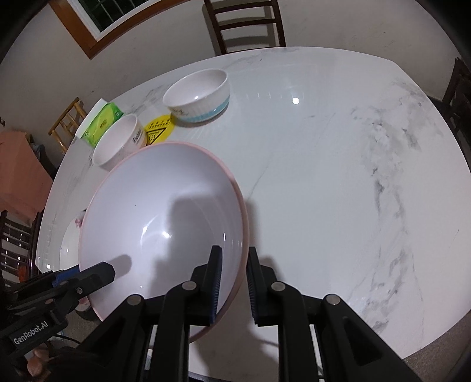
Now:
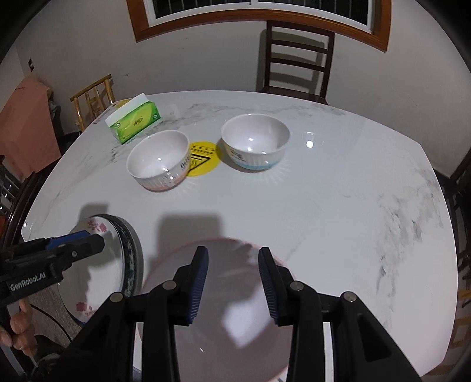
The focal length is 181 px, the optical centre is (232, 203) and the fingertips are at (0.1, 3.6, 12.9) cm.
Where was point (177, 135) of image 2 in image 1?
[128, 118]
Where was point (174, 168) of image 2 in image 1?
[126, 144]
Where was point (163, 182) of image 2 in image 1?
[122, 160]
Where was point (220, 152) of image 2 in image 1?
[173, 119]
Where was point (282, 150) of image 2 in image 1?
[219, 91]
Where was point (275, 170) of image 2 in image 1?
[226, 115]
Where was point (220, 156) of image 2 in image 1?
[174, 122]
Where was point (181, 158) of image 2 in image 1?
[131, 134]
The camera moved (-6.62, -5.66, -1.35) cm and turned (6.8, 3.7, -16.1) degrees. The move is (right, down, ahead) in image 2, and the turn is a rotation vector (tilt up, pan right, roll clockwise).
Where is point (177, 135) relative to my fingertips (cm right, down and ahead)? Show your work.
In image 1: (128, 118)
Lens distortion: too large to triangulate
Depth by eye ≈ 29.6 cm
Right of the camera ≈ -9.8 cm
Down from the camera ≈ -12.1 cm
Offset = (right, down, depth) - fingertips = (-9.8, -12.1, 29.6) - (0.1, 3.6, 12.9) = (-9.9, -15.7, 16.7) cm
Between the fingers? no
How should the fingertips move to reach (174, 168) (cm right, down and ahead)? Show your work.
In image 1: (126, 144)
Lens distortion: too large to triangulate
Depth by eye ≈ 25.0 cm
Right of the camera ≈ -8.5 cm
Down from the camera ≈ -5.1 cm
Offset = (right, down, depth) - fingertips = (-8.5, -5.1, 25.0) - (0.1, 3.6, 12.9) = (-8.6, -8.7, 12.1) cm
Between the fingers? no
